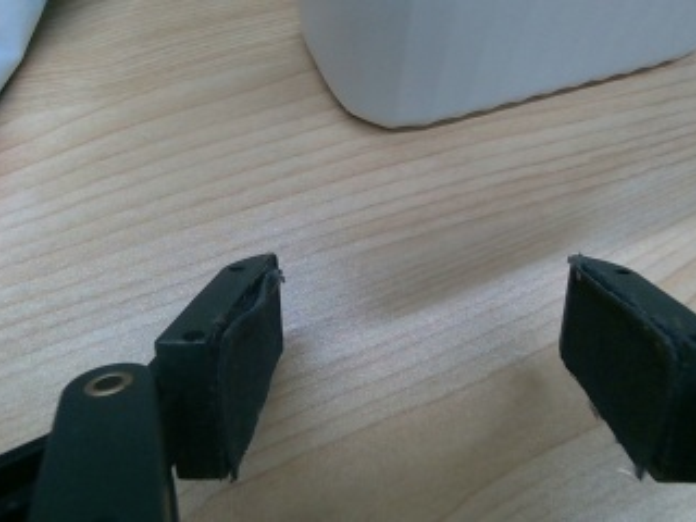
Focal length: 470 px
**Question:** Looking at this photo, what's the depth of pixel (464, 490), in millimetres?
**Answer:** 97 millimetres

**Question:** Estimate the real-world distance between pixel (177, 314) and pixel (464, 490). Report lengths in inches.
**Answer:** 3.0 inches

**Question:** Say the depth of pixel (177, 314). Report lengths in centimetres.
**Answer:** 11.5 centimetres

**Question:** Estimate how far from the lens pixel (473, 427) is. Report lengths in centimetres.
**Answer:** 10.3 centimetres

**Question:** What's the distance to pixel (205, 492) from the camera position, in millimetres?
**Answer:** 97 millimetres

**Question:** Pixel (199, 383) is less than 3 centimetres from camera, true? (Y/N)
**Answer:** N

